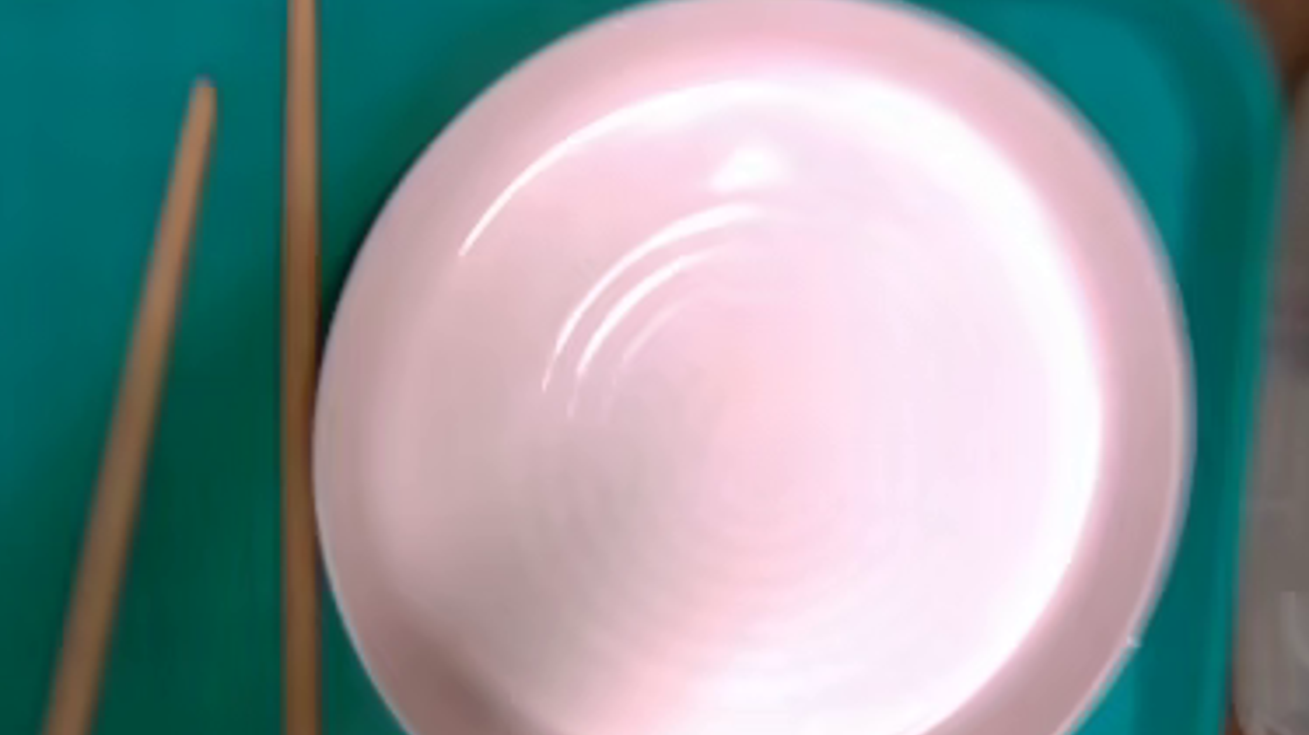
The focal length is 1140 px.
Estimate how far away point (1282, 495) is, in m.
0.288
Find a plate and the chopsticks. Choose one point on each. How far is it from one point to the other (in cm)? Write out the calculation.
Plate: pixel (754, 439), depth ≈ 25.1 cm
Chopsticks: pixel (299, 334), depth ≈ 22.7 cm
Difference across the image ≈ 9.3 cm
Depth difference = 25.1 − 22.7 = 2.4 cm
Total distance = √(difference across the image² + depth difference²) = √(9.3² + 2.4²) = 9.6 cm
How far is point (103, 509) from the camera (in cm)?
22.1
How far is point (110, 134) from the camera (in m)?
0.214
